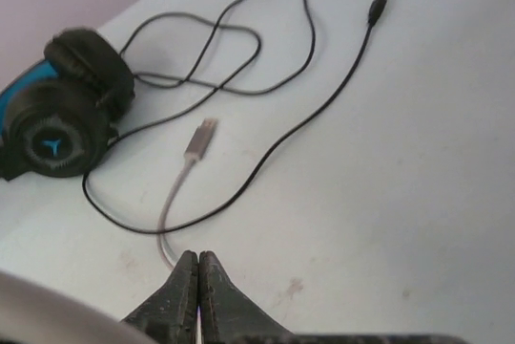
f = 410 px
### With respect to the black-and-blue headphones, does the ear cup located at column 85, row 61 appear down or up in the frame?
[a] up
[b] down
a

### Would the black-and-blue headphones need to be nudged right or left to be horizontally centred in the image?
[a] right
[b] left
a

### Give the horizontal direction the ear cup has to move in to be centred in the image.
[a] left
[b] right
b

